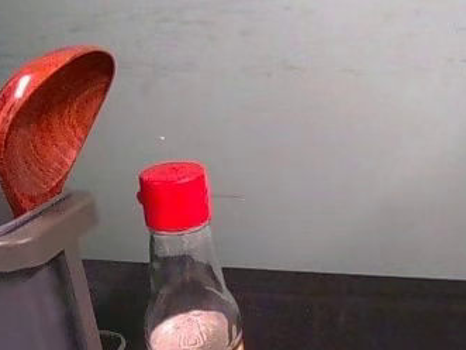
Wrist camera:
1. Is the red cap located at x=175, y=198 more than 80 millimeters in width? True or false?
False.
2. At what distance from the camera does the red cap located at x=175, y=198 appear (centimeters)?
25.7
